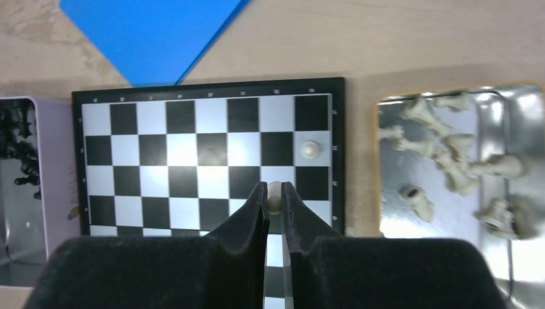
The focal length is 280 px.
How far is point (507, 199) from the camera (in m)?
0.239
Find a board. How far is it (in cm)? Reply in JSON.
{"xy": [180, 145], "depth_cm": 27.2}
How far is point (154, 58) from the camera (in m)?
0.284
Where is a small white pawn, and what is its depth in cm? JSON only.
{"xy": [423, 146], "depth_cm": 23.6}
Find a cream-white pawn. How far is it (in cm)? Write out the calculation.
Pixel: (413, 196)
Edge pixels: (407, 188), (433, 216)
Span in the image = sqrt((433 - 407)^2 + (216 - 188)^2) = 38 px
True span ≈ 3.4 cm
Depth = focal length * true span / span in the image = 280 * 3.4 / 38 = 25.1 cm
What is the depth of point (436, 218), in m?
0.252
